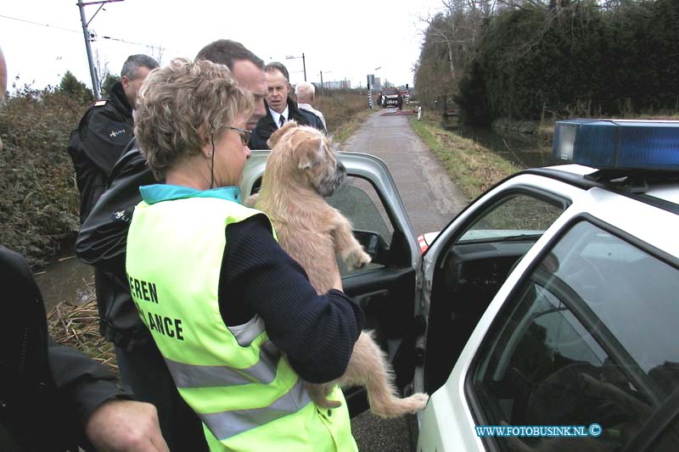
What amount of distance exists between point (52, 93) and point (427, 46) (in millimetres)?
42388

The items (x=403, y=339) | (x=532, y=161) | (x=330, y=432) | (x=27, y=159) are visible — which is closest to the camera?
(x=330, y=432)

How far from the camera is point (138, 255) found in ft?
3.92

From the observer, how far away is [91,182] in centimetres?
252

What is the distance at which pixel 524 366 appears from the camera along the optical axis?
4.53ft

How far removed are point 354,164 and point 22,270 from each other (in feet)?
5.42

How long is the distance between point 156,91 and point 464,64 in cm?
4314

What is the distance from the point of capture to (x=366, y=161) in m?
2.46

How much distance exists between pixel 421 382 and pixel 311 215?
1212 mm

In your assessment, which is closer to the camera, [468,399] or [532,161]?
[468,399]

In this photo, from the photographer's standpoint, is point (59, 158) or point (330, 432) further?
point (59, 158)

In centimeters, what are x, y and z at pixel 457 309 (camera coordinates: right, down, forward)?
(73, 52, 255)

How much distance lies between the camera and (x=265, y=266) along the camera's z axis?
3.48 feet

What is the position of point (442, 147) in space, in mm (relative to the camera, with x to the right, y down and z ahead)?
(3690, -2794, 14867)

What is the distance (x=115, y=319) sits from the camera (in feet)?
5.83

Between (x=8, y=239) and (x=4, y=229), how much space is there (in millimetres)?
157

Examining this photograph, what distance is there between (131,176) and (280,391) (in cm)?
112

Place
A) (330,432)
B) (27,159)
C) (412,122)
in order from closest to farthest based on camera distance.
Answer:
1. (330,432)
2. (27,159)
3. (412,122)

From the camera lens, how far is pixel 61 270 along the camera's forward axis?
21.7ft

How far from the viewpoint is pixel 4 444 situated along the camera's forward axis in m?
0.96

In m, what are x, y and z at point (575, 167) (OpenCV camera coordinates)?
(1.00, -0.25, 1.76)

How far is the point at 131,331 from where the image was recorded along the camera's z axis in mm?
1760

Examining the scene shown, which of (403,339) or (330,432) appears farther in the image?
(403,339)
